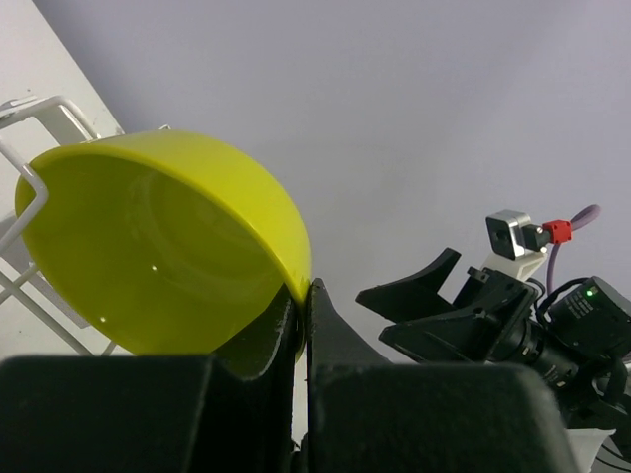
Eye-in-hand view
What distance is there between pixel x=53, y=130 and pixel x=318, y=230, in inches? Leave out the unit. 20.4
How much depth separates pixel x=53, y=181 from pixel x=541, y=329, in inches? Leave out the unit. 8.9
How much further from the camera does pixel x=310, y=194 appear to be than pixel x=486, y=34, in inches? Leave out the unit. 5.4
What is the distance between the camera and pixel x=207, y=318, in inches? Leave out the unit. 7.4
What's the distance from my viewpoint to pixel x=318, y=230, in inches? Leave out the unit. 26.6
